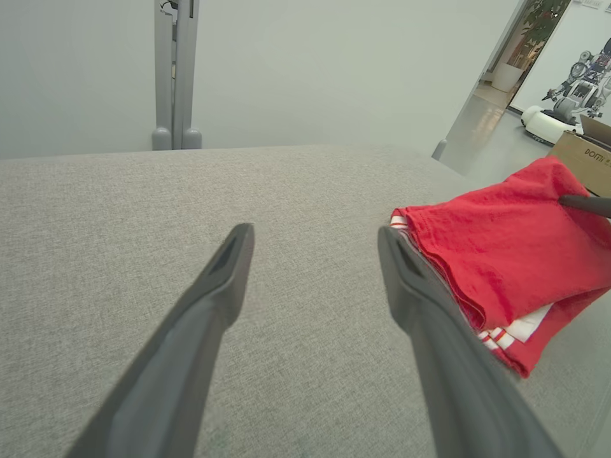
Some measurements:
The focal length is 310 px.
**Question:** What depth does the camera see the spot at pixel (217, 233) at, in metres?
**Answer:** 0.277 m or so.

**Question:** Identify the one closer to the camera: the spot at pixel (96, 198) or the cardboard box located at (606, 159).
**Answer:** The spot at pixel (96, 198) is nearer the lens.

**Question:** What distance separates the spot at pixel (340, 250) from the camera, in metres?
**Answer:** About 0.302 m.

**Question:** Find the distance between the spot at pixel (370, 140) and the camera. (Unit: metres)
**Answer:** Close to 1.023 m.

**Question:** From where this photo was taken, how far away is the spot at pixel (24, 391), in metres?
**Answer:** Close to 0.155 m.

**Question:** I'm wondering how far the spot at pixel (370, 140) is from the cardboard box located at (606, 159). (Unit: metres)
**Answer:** It comes to 1.867 m.

